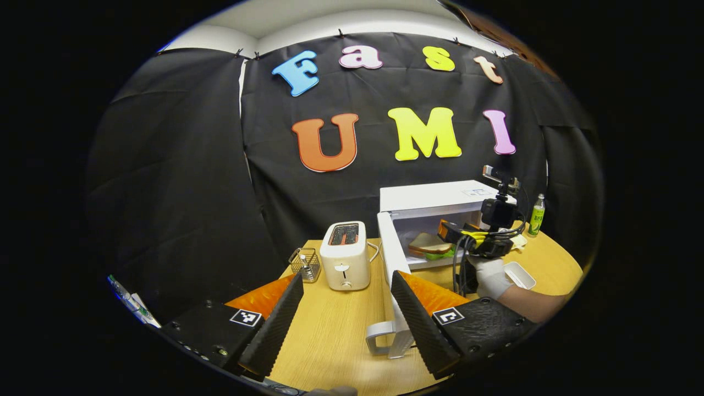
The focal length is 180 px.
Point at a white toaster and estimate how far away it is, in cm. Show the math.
Pixel: (343, 248)
Endpoints: (320, 259), (366, 254)
Size in pixels = √((366 - 320)² + (259 - 254)²) = 46 px
Physical size ≈ 11.1 cm
Distance = focal length · physical size / size in pixels = 180 · 11.1 / 46 = 43.4 cm
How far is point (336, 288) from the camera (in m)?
0.431
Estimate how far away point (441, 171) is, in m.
0.733
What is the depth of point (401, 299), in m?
0.110
